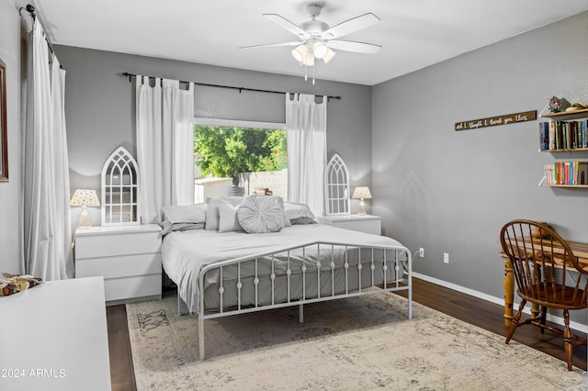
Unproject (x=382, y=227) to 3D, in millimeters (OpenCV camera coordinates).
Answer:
(1219, 436, 5566)

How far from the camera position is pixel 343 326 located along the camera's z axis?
10.8ft

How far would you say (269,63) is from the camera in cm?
469

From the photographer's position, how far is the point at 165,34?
3.75 metres

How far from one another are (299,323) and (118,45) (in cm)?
322

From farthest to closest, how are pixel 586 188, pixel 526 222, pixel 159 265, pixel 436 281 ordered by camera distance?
pixel 436 281 → pixel 159 265 → pixel 586 188 → pixel 526 222

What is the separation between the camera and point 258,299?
2.92 m

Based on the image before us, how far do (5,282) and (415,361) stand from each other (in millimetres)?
2345

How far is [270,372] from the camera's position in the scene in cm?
252

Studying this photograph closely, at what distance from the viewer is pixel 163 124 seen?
4.43m

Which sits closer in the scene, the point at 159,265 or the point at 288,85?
the point at 159,265

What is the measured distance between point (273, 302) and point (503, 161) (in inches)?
103

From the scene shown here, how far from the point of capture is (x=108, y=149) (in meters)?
4.27

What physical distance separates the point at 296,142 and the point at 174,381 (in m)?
3.36

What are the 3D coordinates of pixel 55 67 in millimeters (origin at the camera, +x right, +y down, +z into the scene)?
(-2018, -1085, 3428)

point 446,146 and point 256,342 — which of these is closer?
point 256,342

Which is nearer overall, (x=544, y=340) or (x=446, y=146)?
(x=544, y=340)

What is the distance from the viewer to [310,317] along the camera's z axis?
11.5ft

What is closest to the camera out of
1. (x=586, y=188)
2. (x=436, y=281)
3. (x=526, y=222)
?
(x=526, y=222)

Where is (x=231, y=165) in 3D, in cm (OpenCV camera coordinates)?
(-77, -36, 495)

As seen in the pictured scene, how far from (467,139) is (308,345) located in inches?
109

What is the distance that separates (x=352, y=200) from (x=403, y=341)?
9.34ft

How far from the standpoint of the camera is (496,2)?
308 centimetres
